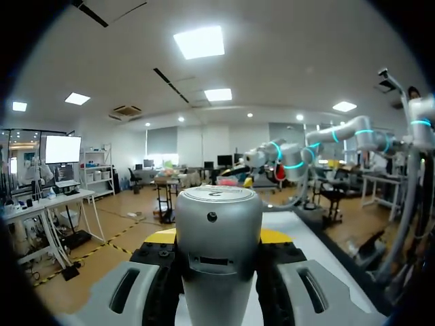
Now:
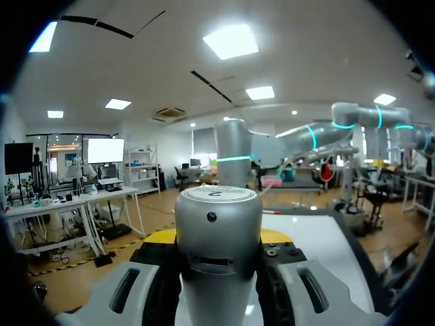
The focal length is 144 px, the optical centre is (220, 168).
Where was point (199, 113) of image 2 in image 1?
[155, 112]
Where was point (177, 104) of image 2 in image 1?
[134, 102]
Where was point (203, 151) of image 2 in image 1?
[156, 151]
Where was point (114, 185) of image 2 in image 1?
[71, 188]
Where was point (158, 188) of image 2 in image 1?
[112, 190]
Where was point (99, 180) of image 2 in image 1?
[56, 182]
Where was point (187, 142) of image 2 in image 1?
[140, 142]
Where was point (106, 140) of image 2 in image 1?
[64, 138]
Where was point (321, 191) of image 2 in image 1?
[276, 190]
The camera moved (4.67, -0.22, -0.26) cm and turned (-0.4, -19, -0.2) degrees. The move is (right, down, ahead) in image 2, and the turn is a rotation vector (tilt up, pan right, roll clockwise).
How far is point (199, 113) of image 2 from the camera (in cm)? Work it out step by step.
Same point in image 1: (155, 112)
Lens distortion: too large to triangulate
Depth ≈ 438.6 cm
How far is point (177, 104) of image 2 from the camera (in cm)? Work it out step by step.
Same point in image 1: (134, 102)
Lens distortion: too large to triangulate
Depth ≈ 349.8 cm
